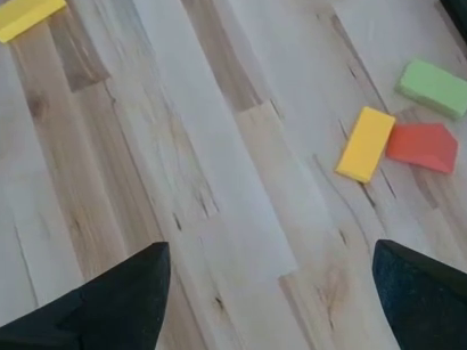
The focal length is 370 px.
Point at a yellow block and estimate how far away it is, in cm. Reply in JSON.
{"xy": [366, 144], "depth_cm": 31.4}
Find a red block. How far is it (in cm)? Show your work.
Pixel: (423, 147)
Opposite edges: (389, 134), (457, 152)
Size in the image = √((457 - 389)² + (152 - 134)²) = 70 px
True size ≈ 5.9 cm
Distance from the camera = focal length · true size / size in the image = 370 · 5.9 / 70 = 31.2 cm
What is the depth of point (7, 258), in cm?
32.6
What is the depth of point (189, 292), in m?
0.31
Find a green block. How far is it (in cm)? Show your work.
Pixel: (437, 89)
Opposite edges: (427, 106), (445, 70)
Size in the image = √((445 - 427)² + (106 - 70)²) = 40 px
True size ≈ 3.5 cm
Distance from the camera = focal length · true size / size in the image = 370 · 3.5 / 40 = 32.4 cm
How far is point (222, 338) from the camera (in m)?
0.30
